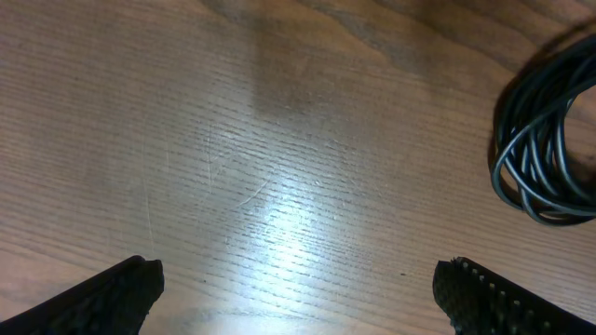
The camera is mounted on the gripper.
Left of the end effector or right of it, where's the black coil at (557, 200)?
I'm going with right.
